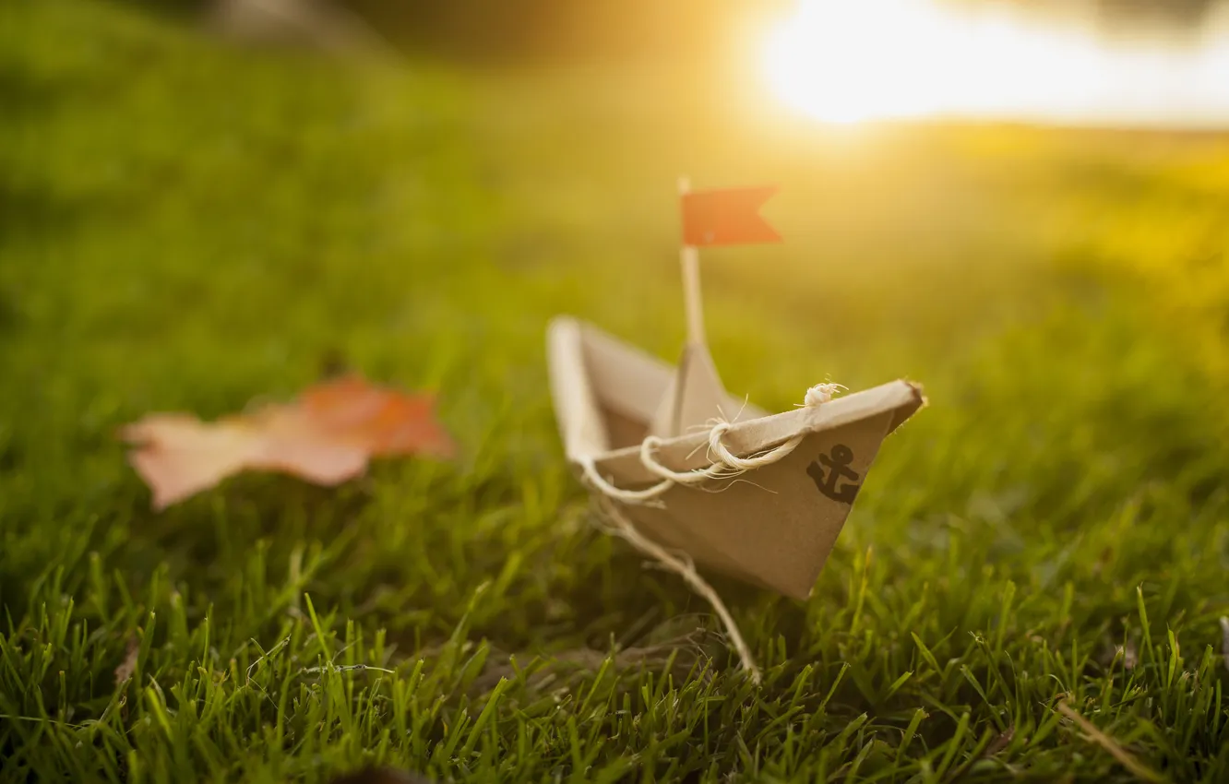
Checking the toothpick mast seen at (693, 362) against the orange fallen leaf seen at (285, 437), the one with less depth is the toothpick mast.
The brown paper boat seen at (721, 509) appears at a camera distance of 26.8 cm.
